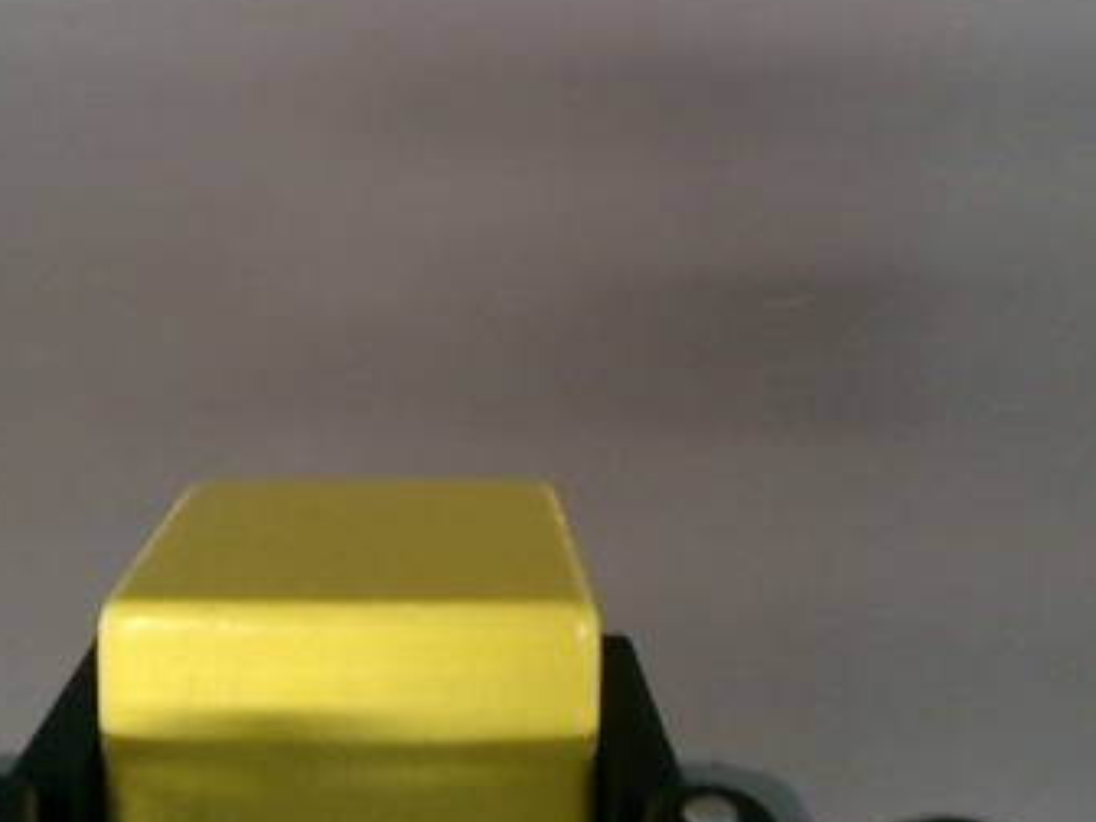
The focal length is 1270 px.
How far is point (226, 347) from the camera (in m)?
0.419
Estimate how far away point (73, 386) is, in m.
0.419
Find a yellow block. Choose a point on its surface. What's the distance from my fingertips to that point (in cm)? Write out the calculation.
Where the fingertips would meet: pixel (375, 702), depth ≈ 16.4 cm
Yellow block: pixel (353, 670), depth ≈ 12.8 cm
Forward = object depth - fingertip depth = 12.8 - 16.4 = -3.6 cm
Right of the fingertips ≈ 0.0 cm
Down from the fingertips ≈ -1.6 cm
Total distance = sqrt(forward^2 + right^2 + down^2) = sqrt((-3.6)^2 + 0.0^2 + (-1.6)^2) = 3.9 cm
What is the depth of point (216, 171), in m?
0.403
